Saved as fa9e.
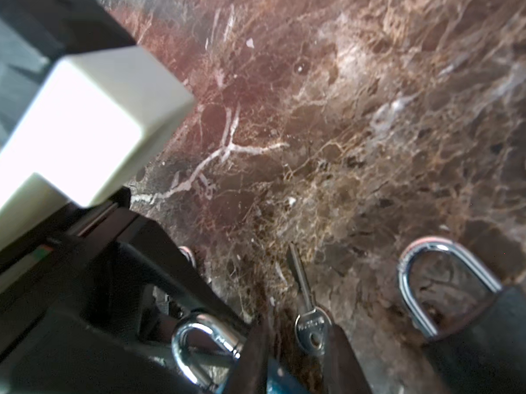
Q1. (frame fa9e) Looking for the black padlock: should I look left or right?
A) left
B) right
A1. B

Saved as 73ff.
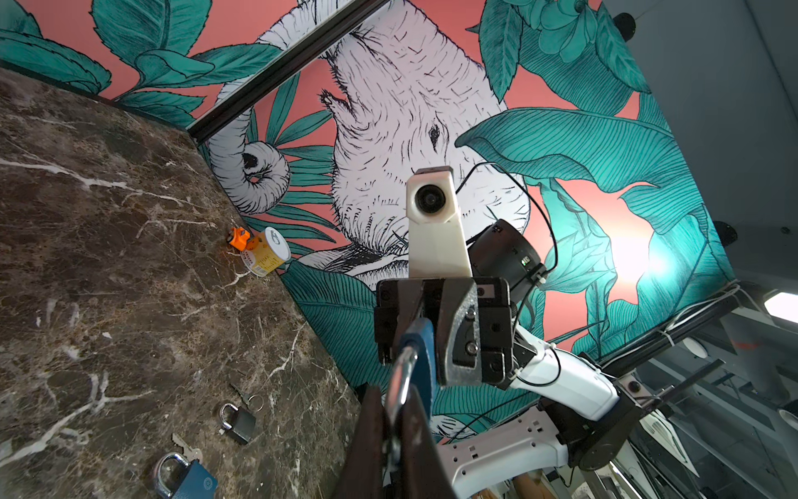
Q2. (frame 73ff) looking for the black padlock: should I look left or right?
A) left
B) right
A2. A

